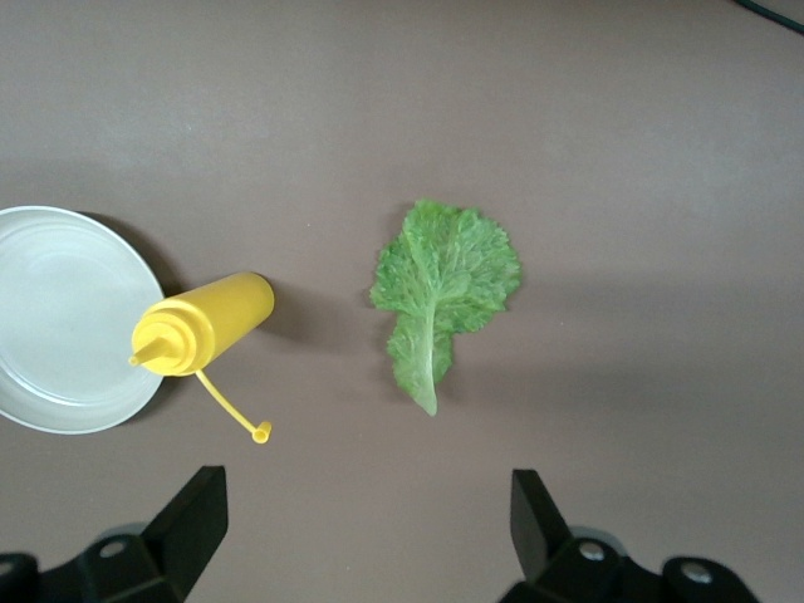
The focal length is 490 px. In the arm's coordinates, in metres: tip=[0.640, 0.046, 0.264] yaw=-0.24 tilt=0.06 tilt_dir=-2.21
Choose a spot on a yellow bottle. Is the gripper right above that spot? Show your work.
Yellow bottle: at (191, 327)
Spot straight below the gripper: (396, 322)
Offset right in the image ≈ -0.114 m
Offset up in the image ≈ 0.027 m
Image right, in the arm's axes = (cos(yaw), sin(yaw)) = (cos(-0.24), sin(-0.24)) = (0.971, -0.238)
Image up, in the arm's axes = (-sin(yaw), cos(yaw)) = (0.238, 0.971)
Move = offset right · image right + offset up · image up = -0.114 · (0.971, -0.238) + 0.027 · (0.238, 0.971) = (-0.104, 0.053) m
New position = tip + move = (0.640, 0.046) + (-0.104, 0.053) = (0.536, 0.099) m
Length of the move = √((-0.104)² + 0.053²) = 0.117 m
Lined up (within 0.02 m)? 0.117 ≥ 0.02, so no
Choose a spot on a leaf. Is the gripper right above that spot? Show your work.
Leaf: at (447, 273)
Spot straight below the gripper: (396, 322)
Offset right in the image ≈ 0.043 m
Offset up in the image ≈ 0.042 m
Image right, in the arm's axes = (cos(yaw), sin(yaw)) = (cos(-0.24), sin(-0.24)) = (0.971, -0.238)
Image up, in the arm's axes = (-sin(yaw), cos(yaw)) = (0.238, 0.971)
Move = offset right · image right + offset up · image up = 0.043 · (0.971, -0.238) + 0.042 · (0.238, 0.971) = (0.052, 0.031) m
New position = tip + move = (0.640, 0.046) + (0.052, 0.031) = (0.692, 0.077) m
Length of the move = √(0.052² + 0.031²) = 0.061 m
Lined up (within 0.02 m)? 0.061 ≥ 0.02, so no
